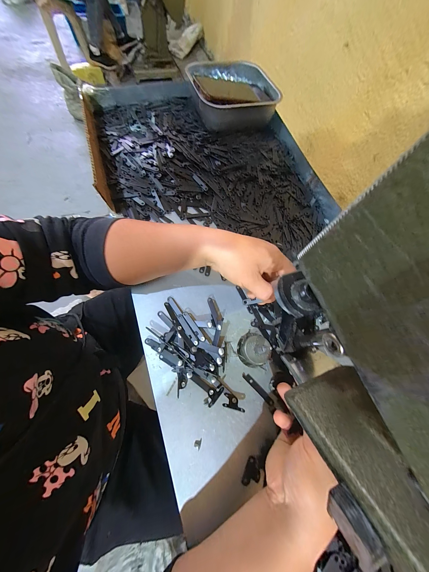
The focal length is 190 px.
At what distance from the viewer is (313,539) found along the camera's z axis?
0.510 ft

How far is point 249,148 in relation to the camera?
408mm

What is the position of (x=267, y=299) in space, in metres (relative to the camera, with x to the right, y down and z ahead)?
(0.066, 0.016, 0.240)

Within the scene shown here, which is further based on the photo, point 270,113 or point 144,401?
point 144,401

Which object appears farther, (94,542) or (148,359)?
(94,542)

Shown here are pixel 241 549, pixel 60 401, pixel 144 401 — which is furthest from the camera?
pixel 144 401

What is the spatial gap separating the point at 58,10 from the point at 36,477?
102.93 inches

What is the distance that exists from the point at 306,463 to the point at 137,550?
1.549ft

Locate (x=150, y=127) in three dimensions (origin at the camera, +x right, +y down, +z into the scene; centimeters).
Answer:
(-13.8, -34.4, 42.0)

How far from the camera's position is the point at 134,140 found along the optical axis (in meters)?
0.403

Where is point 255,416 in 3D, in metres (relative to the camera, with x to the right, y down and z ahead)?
(0.054, 0.174, 0.257)

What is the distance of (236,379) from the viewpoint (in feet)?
0.892

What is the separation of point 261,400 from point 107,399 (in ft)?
0.881

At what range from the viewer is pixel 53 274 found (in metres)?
0.234

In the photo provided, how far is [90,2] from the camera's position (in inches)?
57.34

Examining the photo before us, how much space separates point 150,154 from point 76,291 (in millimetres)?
302

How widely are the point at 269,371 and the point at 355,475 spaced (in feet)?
0.650

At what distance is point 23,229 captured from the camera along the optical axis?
21.4 cm

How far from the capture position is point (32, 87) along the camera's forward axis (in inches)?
65.24

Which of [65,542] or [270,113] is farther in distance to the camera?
[270,113]

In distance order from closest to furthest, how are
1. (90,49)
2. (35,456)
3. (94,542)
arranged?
(35,456)
(94,542)
(90,49)

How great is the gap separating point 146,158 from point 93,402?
43.6 cm

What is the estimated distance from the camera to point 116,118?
422 millimetres
